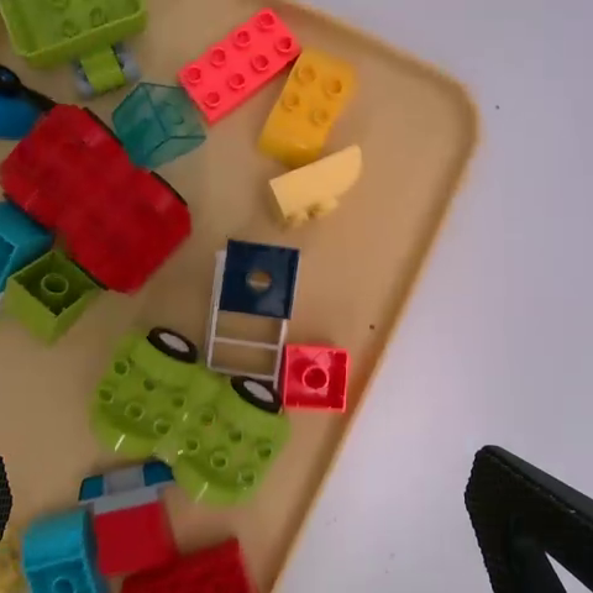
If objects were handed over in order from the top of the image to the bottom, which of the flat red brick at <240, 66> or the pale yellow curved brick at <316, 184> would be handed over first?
the flat red brick
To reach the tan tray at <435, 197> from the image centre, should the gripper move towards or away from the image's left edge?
away from
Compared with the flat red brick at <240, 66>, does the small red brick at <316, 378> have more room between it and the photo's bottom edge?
no
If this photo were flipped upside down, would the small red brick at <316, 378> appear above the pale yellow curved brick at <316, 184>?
yes
